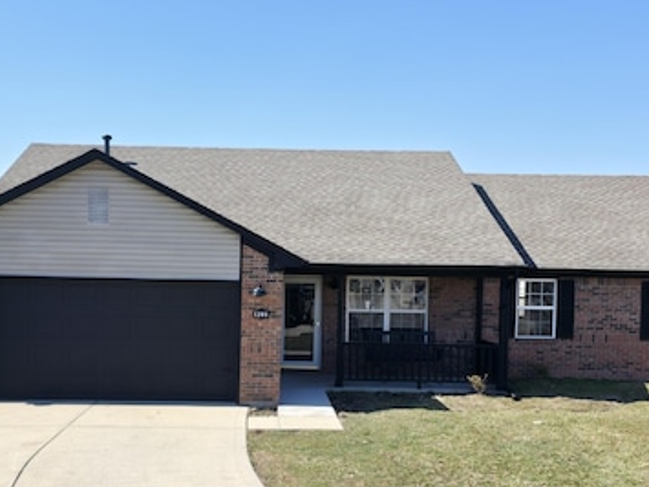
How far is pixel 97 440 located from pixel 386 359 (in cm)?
684

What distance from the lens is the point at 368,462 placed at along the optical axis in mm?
7912

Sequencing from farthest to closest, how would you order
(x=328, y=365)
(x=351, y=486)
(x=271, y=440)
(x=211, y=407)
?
(x=328, y=365) > (x=211, y=407) > (x=271, y=440) > (x=351, y=486)

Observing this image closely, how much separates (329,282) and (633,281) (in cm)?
655

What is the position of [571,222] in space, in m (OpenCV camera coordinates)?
(5.89, -0.45, 17.24)

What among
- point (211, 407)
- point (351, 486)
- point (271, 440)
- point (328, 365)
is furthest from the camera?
point (328, 365)

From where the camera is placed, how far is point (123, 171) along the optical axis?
11279mm

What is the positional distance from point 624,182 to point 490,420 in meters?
11.8

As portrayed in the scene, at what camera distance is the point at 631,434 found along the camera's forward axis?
9.77 meters

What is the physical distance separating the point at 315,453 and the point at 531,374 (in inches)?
320

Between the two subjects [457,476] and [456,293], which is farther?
[456,293]

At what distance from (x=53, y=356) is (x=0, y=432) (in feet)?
8.52

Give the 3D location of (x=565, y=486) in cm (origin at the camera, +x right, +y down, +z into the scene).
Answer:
(251, 254, 724)

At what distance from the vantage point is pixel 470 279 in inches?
587

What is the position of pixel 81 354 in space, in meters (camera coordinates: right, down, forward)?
(-4.11, 1.87, 11.28)

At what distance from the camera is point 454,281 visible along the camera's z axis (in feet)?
48.9

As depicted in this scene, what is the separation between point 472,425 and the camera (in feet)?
33.0

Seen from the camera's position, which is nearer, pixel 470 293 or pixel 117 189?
pixel 117 189

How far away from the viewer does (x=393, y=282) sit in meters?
14.8

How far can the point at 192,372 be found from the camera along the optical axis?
11.5m

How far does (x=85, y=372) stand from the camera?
11282mm

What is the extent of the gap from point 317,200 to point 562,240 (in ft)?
18.4

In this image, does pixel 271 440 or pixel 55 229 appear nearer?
pixel 271 440
